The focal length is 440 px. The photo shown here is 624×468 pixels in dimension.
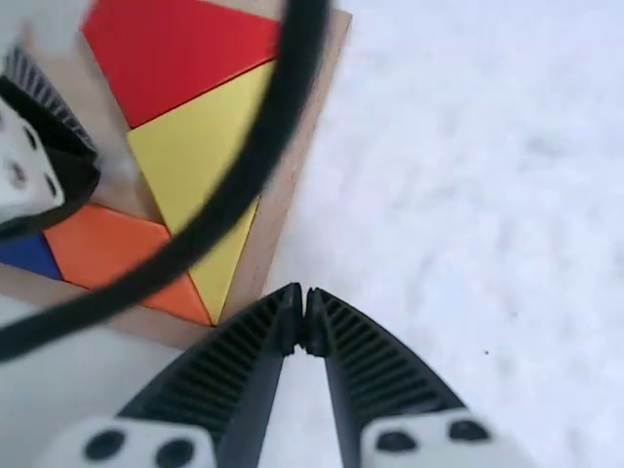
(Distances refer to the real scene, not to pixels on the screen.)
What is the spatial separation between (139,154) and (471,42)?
0.405ft

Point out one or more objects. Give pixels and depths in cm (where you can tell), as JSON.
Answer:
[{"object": "red triangle", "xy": [181, 49], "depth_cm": 15.1}, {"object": "yellow triangle", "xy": [199, 165], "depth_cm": 14.5}, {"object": "black cable", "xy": [244, 165]}, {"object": "square wooden tray", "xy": [293, 185], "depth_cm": 14.8}]

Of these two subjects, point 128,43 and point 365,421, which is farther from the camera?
point 128,43

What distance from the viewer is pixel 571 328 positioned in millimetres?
145

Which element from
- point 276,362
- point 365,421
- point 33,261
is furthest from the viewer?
point 33,261

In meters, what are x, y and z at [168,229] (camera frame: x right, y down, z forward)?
(-0.051, -0.002, 0.145)

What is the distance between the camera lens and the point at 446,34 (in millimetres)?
161

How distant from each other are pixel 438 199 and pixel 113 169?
111mm

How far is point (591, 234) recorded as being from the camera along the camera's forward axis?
15.0 centimetres

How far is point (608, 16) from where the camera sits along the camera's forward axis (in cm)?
16.4

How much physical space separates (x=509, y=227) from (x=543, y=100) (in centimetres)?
4.9

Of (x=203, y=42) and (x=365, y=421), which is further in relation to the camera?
(x=203, y=42)

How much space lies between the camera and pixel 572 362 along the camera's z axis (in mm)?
143

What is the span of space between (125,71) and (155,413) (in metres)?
0.12

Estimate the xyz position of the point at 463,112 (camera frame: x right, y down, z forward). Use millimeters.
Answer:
(50, -43, 157)

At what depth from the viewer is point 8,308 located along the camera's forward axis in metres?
0.14

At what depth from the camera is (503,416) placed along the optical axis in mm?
140

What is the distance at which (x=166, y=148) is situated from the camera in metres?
0.15
